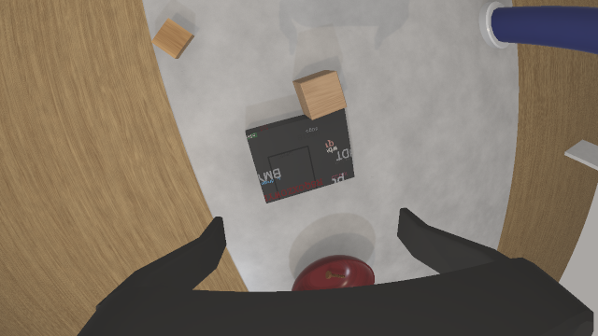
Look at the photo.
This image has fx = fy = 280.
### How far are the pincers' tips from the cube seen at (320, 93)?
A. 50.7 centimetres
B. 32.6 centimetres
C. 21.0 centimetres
C. 21.0 centimetres

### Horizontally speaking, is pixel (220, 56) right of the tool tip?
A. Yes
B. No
B. No

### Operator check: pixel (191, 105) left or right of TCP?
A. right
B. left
B. left

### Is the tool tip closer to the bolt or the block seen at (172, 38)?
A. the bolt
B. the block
B. the block

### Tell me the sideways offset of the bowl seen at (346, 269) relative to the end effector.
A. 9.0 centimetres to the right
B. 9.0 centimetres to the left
A. 9.0 centimetres to the right

